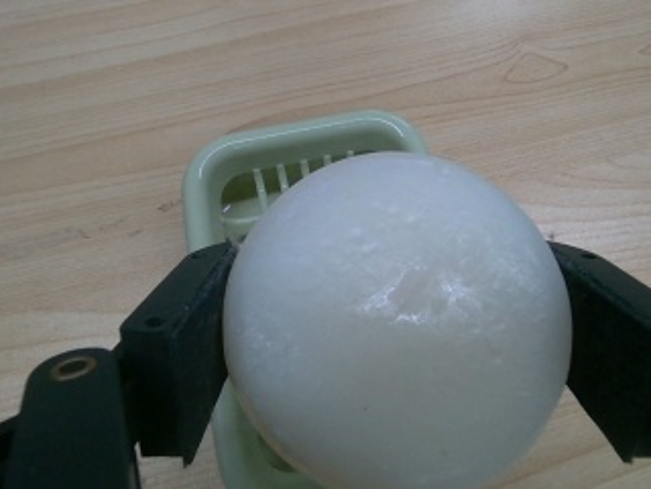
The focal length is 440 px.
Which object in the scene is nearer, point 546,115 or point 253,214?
point 253,214

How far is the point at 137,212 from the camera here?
0.179 meters

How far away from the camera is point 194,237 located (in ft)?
0.474

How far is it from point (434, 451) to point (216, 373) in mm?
42

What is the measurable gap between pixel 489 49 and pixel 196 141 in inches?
5.46

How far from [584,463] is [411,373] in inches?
4.98

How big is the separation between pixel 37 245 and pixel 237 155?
0.091m

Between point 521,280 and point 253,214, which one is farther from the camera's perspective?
point 253,214

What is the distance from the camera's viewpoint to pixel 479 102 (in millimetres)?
193

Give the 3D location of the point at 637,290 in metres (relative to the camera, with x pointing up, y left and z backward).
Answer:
(-0.008, -0.054, -0.074)

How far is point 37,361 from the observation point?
6.45 inches

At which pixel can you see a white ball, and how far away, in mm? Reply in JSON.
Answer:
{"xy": [395, 327], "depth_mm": 70}

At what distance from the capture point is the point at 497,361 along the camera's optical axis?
0.235ft

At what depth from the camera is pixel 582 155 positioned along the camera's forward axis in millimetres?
185

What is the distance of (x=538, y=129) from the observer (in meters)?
0.189

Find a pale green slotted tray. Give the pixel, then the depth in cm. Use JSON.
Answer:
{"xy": [245, 178], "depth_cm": 16.3}

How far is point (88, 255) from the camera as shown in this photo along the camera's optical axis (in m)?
0.175

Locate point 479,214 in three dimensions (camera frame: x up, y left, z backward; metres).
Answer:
(0.005, -0.028, -0.078)

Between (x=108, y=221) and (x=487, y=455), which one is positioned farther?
(x=108, y=221)
